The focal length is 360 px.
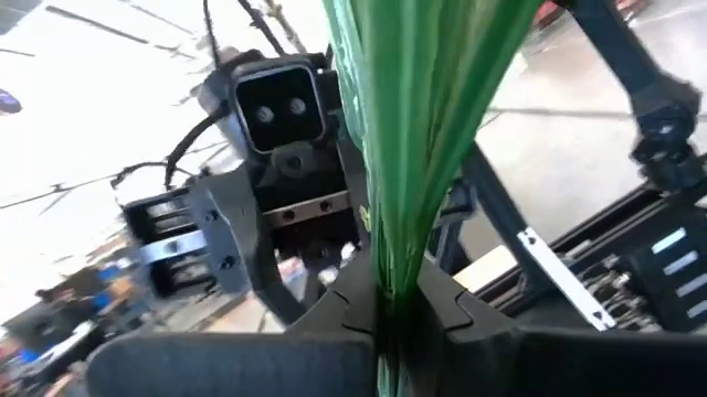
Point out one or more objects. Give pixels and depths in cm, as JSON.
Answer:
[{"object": "bundled green stems", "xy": [389, 280], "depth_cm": 8.8}]

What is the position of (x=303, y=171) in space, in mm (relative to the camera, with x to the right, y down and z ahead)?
(-28, -16, 193)

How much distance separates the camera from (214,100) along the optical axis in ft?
0.725

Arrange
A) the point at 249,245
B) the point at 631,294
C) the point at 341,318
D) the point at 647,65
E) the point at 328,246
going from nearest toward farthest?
the point at 341,318, the point at 249,245, the point at 328,246, the point at 647,65, the point at 631,294

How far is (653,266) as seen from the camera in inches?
20.82

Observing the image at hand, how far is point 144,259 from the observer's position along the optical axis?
0.176 metres

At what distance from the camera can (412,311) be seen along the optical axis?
80mm

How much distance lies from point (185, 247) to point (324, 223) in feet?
0.222

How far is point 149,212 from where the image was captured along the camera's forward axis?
0.172 metres

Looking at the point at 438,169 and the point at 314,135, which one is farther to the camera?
the point at 314,135

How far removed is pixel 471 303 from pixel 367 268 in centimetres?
2.7

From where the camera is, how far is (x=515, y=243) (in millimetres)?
528

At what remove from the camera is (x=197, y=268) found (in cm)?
17.0

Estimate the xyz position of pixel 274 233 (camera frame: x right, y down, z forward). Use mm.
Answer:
(-42, 16, 185)

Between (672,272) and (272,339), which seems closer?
(272,339)

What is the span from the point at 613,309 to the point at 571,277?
0.515ft

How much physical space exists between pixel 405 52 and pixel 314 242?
134mm

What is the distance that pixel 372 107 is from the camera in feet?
0.234
